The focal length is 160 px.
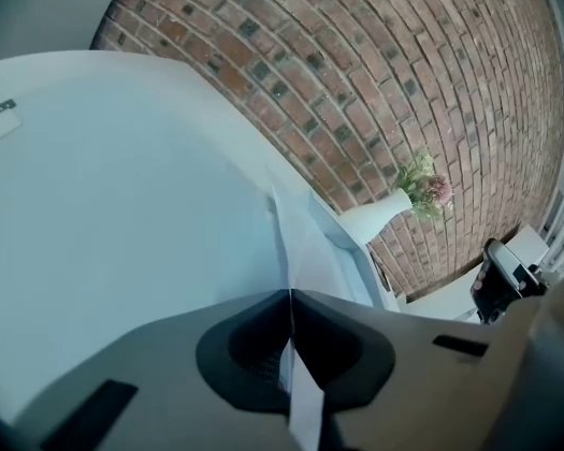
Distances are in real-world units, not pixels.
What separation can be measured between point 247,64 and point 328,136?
28.4cm

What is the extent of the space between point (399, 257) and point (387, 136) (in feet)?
2.111

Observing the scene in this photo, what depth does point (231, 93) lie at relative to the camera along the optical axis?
338 mm

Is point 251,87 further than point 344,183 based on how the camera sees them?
No

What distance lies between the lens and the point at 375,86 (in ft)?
0.961

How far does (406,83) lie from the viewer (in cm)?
26.8

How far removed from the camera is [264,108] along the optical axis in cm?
36.2

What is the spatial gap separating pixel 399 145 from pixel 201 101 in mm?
530

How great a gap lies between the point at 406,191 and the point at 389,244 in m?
0.440

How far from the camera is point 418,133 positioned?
35.3cm

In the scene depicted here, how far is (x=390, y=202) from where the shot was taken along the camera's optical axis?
349 mm

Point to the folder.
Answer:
(311,255)

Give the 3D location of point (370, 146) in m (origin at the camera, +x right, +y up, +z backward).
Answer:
(0.255, 0.227, -0.403)

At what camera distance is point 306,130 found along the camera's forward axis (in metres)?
0.393

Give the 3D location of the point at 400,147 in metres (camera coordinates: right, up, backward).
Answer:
(0.357, 0.231, -0.391)

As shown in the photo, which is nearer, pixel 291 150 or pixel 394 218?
pixel 291 150

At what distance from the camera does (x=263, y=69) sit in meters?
0.295

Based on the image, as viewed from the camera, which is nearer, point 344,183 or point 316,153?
point 316,153
